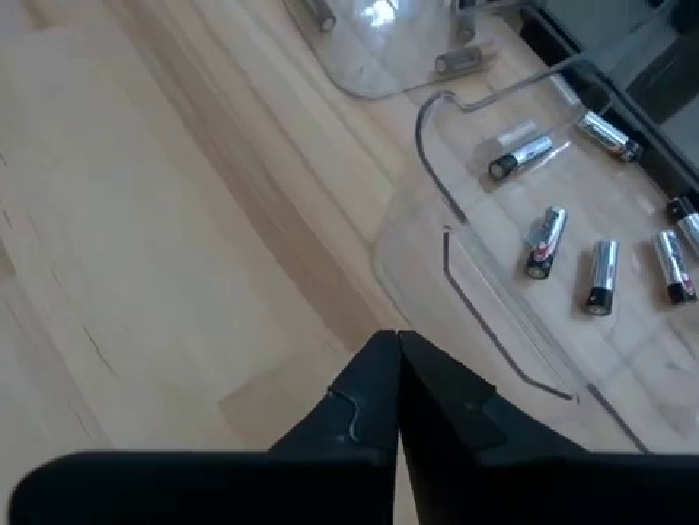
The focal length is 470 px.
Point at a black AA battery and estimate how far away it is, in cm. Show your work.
Position in the image: (682, 292)
Opposite edges: (662, 233), (685, 302)
Span in pixels = √((685 − 662)² + (302 − 233)²) = 73 px
Physical span ≈ 4.8 cm
Distance from the camera = focal length × physical span / span in pixels = 470 × 4.8 / 73 = 30.9 cm
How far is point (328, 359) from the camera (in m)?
0.245
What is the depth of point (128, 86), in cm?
27.8
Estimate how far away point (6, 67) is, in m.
0.264
